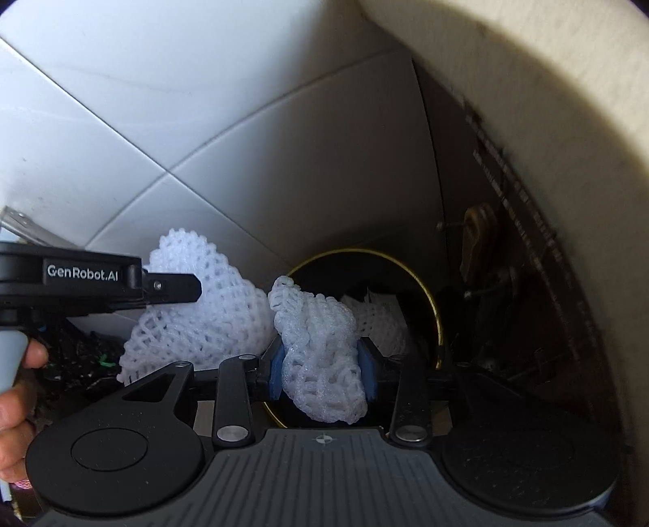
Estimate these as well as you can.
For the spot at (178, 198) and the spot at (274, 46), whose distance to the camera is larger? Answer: the spot at (178, 198)
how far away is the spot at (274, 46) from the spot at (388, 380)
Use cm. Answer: 20.0 cm
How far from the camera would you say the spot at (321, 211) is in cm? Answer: 32.0 cm
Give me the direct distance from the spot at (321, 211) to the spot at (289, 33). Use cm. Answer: 19.3 cm
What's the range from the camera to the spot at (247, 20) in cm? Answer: 13.3 cm
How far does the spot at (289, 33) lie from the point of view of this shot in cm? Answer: 14.9 cm
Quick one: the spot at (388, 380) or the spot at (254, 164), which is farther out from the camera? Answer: the spot at (254, 164)
